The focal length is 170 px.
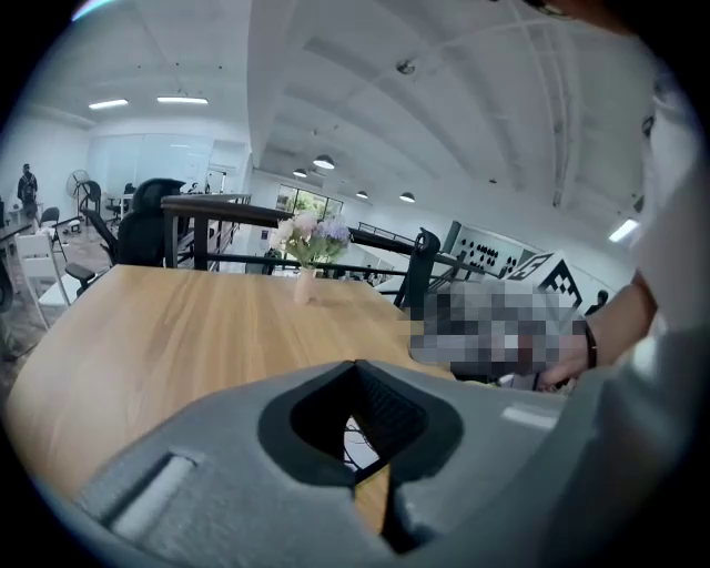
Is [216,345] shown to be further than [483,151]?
No

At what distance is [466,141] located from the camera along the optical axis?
9.251 feet

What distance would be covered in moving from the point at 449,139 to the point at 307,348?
5055mm

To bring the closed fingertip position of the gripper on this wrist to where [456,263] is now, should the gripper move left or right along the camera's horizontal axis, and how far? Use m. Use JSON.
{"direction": "right", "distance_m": 1.165}

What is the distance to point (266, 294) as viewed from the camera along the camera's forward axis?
0.54 meters

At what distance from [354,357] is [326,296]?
31.1cm

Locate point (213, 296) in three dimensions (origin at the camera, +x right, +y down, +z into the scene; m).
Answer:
(-0.432, 0.051, 0.423)

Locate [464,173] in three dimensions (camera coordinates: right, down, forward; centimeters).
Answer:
(345.3, -337.0, 420.8)

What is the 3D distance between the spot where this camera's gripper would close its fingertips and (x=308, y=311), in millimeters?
458

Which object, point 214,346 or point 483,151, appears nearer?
point 214,346

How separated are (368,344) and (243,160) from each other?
5.44 metres

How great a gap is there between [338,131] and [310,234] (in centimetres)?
531.6

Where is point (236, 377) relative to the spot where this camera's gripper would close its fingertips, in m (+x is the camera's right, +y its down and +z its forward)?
(-0.231, 0.132, 0.142)

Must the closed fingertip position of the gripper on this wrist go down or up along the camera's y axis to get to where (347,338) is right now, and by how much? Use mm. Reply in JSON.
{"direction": "down", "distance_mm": 117}

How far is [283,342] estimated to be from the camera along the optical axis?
1.247 ft

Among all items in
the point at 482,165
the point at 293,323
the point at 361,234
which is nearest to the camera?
the point at 293,323

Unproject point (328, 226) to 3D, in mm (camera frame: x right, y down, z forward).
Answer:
(-71, -147, 446)

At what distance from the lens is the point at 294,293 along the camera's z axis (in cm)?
60.7

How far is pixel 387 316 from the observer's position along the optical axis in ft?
2.17

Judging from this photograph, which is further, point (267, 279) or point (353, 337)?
point (267, 279)

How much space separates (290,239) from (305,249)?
0.06m

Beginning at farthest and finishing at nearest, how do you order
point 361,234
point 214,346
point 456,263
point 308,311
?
point 456,263 > point 361,234 > point 308,311 > point 214,346

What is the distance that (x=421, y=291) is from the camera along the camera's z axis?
1.10 meters

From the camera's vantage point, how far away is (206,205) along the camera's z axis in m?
0.50

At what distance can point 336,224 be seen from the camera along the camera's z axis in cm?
44.3

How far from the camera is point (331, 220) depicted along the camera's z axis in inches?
17.99

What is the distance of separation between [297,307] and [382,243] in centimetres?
70.7
